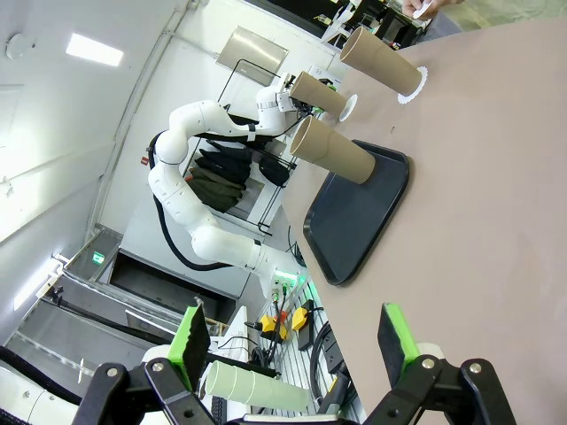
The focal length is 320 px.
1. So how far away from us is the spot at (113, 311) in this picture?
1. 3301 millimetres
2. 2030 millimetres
1.
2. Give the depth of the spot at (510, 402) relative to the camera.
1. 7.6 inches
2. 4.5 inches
1.
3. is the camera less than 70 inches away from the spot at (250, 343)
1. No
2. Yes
2.
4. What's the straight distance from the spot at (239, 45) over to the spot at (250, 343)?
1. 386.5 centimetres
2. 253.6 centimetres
1.
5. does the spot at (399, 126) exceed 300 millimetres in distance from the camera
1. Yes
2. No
1.
